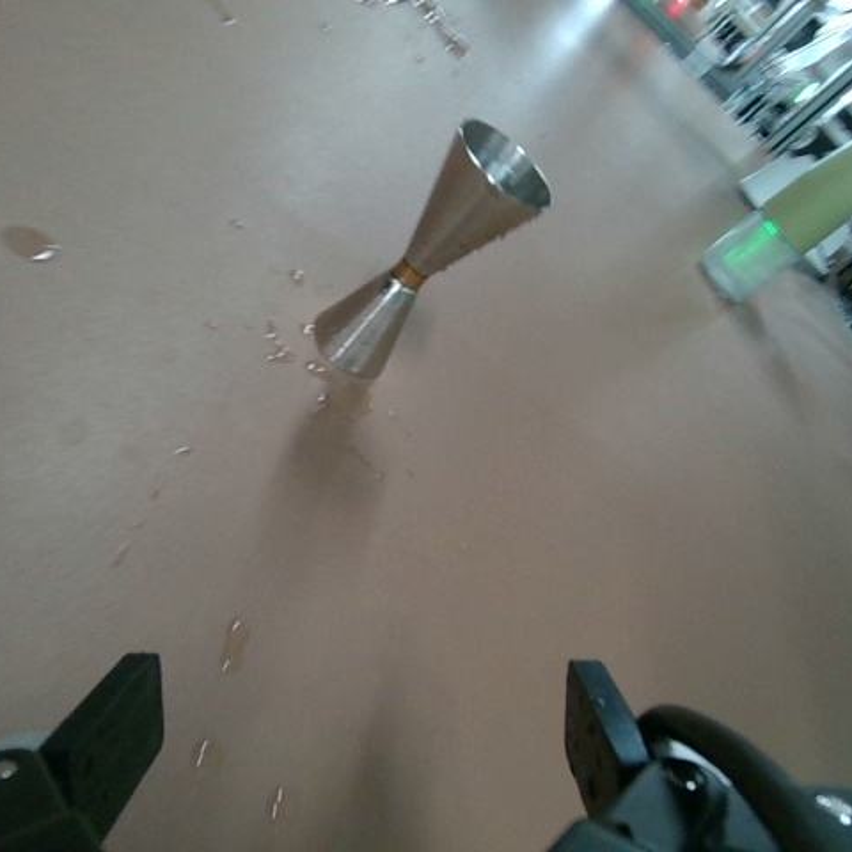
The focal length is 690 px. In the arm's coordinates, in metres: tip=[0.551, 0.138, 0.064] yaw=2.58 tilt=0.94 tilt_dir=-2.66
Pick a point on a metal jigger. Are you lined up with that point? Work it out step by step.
Metal jigger: at (487, 190)
Where the gripper would land if lowered vertically: (247, 759)
Offset right in the image ~ 0.020 m
Offset up in the image ~ 0.176 m
Image right, in the arm's axes = (cos(yaw), sin(yaw)) = (cos(2.58), sin(2.58)) = (-0.846, 0.533)
Image up, in the arm's axes = (-sin(yaw), cos(yaw)) = (-0.533, -0.846)
Move = offset right * image right + offset up * image up = 0.020 * (-0.846, 0.533) + 0.176 * (-0.533, -0.846) = (-0.111, -0.138) m
Target = tip + move = (0.551, 0.138) + (-0.111, -0.138) = (0.440, 0.000) m
Length of the move = sqrt((-0.111)**2 + (-0.138)**2) = 0.177 m
Lined up (within 0.02 m)? 0.177 >= 0.02, so no
